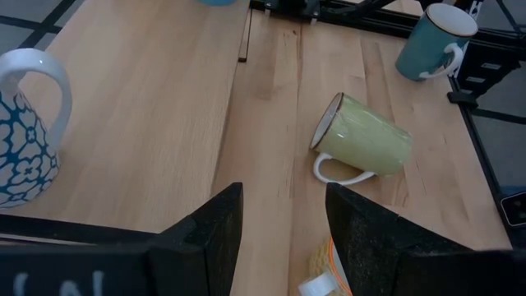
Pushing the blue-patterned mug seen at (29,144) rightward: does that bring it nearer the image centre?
yes
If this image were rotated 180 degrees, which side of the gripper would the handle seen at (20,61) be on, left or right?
right
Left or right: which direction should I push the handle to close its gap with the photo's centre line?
right
